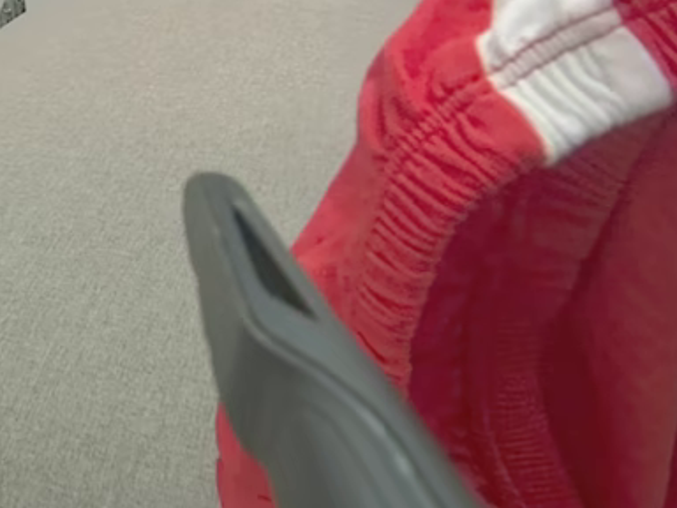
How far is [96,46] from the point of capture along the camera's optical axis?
72.6cm

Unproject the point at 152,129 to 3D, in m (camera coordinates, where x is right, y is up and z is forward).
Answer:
(-0.120, 0.082, 0.577)

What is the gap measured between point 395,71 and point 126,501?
0.794ft

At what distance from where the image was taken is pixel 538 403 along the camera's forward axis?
23.4 cm

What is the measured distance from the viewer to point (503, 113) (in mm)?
151

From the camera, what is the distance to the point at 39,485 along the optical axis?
0.344 metres

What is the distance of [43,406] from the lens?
366 mm

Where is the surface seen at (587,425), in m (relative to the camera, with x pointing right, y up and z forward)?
(0.055, -0.039, 0.237)

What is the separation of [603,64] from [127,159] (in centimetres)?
42.2

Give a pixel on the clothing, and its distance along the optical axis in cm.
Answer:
[559, 268], 21.5 cm

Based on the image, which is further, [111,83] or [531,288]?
[111,83]

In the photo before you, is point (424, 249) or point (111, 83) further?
point (111, 83)

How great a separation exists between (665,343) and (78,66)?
56.4 centimetres

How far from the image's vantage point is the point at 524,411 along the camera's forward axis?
232 mm

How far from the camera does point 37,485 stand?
1.129 feet

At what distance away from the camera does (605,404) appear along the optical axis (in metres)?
0.231

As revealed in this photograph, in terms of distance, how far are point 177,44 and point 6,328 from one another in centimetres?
41.3
